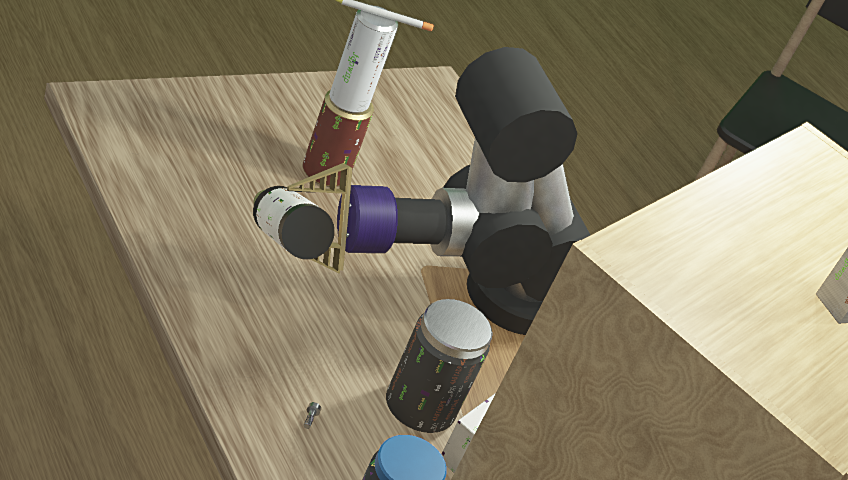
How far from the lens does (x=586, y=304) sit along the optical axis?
1126mm

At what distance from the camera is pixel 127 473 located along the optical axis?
2.54m

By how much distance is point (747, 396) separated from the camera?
41.15 inches

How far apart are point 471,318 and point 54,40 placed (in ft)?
7.46

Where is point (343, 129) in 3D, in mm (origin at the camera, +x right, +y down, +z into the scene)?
(-103, -142, 1752)

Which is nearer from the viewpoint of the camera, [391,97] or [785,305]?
[785,305]

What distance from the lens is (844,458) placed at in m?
1.02

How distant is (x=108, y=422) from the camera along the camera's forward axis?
2618mm

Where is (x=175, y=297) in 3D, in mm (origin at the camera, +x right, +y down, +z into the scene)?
(-287, 66, 1578)

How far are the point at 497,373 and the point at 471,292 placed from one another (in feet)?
0.41

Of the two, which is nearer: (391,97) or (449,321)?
(449,321)

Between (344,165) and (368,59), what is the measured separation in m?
0.20

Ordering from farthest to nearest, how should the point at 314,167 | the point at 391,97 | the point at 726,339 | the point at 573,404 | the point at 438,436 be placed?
1. the point at 391,97
2. the point at 314,167
3. the point at 438,436
4. the point at 573,404
5. the point at 726,339

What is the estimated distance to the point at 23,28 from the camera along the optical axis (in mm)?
3453

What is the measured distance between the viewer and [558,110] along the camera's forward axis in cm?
146.9

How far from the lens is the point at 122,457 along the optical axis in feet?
8.42

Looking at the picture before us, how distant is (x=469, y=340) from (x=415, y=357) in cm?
6.4
